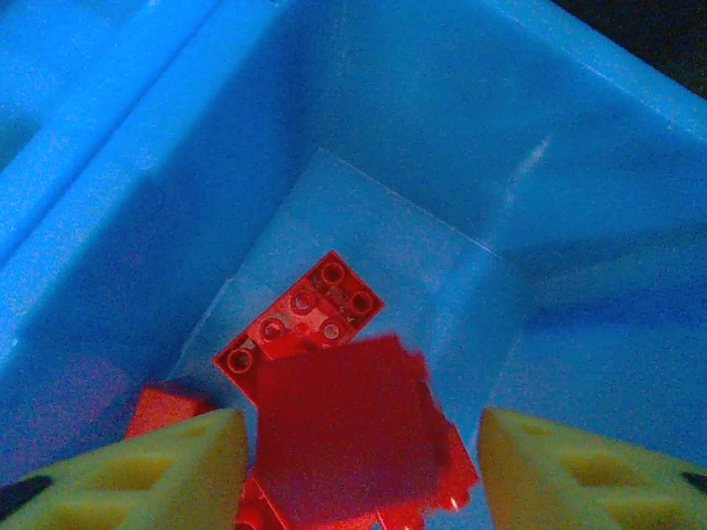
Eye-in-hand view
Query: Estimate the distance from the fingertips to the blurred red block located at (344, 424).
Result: The blurred red block located at (344, 424) is 1.1 cm away.
